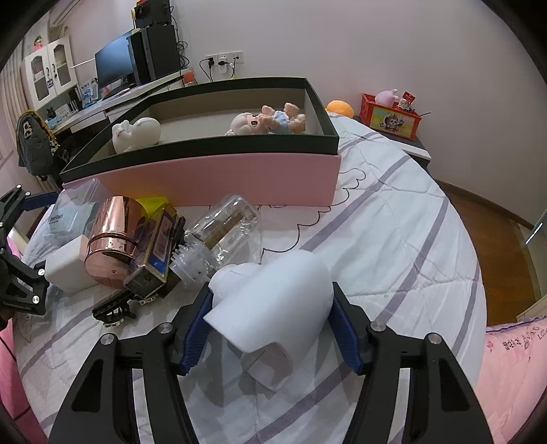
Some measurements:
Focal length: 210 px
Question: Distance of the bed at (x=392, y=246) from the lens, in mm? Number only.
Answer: 133

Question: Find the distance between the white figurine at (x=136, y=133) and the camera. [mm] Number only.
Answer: 206

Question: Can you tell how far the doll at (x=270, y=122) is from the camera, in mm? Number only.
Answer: 178

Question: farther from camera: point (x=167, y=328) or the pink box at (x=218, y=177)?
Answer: pink box at (x=218, y=177)

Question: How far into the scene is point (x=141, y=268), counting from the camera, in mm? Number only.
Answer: 91

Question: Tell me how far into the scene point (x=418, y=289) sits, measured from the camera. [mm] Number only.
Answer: 111

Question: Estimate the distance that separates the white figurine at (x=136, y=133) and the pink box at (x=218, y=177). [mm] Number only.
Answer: 170

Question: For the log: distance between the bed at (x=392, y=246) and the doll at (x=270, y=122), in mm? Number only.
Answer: 150

